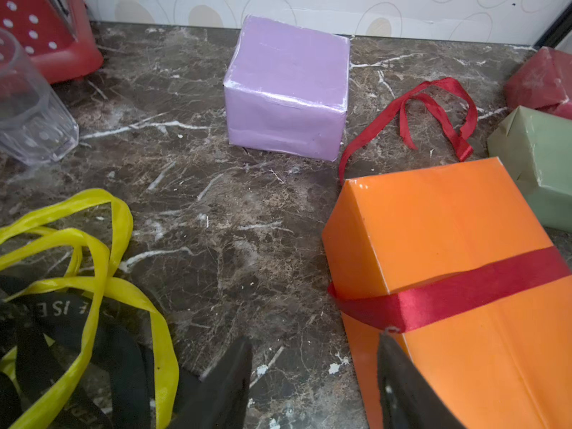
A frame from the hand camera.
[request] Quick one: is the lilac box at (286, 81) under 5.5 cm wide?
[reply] no
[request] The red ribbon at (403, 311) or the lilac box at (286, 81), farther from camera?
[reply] The lilac box, I'd say.
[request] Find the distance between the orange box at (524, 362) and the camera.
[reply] 13.3 cm from the camera.
